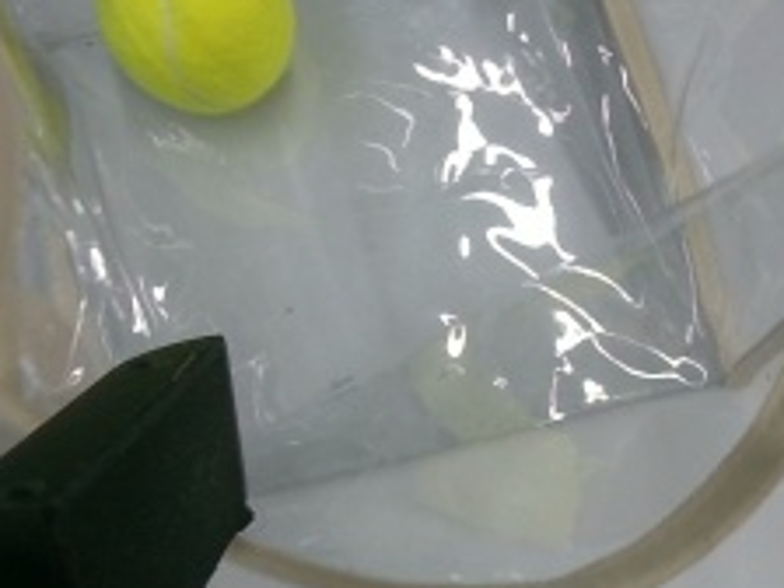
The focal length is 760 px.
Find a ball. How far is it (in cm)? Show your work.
Location: (197, 33)
Opposite edges: (106, 42), (292, 42)
Apparent span = 292 - 106 = 186 px
True span ≈ 6.4 cm
Depth = focal length * true span / apparent span = 760 * 6.4 / 186 = 26.2 cm
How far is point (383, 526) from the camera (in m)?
0.295
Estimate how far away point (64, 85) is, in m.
0.307
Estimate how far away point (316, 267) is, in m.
0.304
